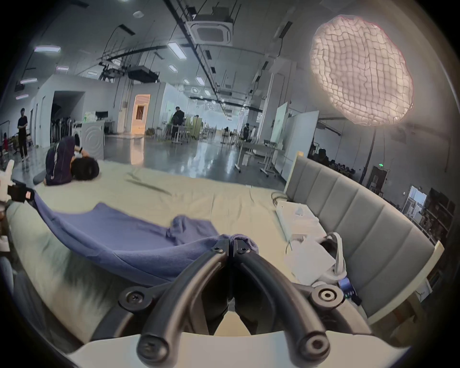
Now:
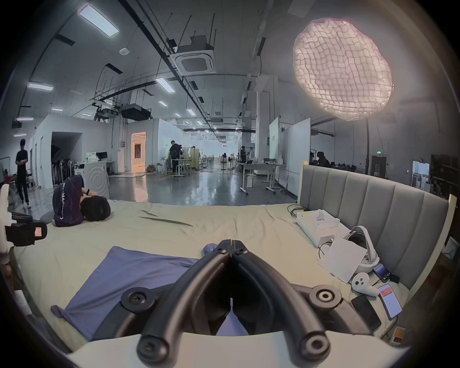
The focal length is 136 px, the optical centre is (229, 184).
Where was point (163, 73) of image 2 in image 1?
[176, 38]
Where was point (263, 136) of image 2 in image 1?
[268, 118]
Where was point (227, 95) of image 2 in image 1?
[241, 70]
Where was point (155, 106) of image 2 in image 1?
[164, 70]
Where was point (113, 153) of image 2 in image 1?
[114, 113]
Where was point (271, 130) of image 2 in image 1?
[278, 113]
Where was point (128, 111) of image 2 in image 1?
[135, 73]
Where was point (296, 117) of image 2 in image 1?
[307, 107]
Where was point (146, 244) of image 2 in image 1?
[124, 206]
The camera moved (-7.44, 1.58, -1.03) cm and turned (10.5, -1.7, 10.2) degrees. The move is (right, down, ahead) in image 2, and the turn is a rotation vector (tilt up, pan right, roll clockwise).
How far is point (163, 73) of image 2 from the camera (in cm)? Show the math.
In image 1: (176, 38)
Lens distortion: too large to triangulate
Estimated depth ≈ 329.9 cm
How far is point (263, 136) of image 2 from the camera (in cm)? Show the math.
In image 1: (268, 118)
Lens distortion: too large to triangulate
Estimated depth ≈ 573.5 cm
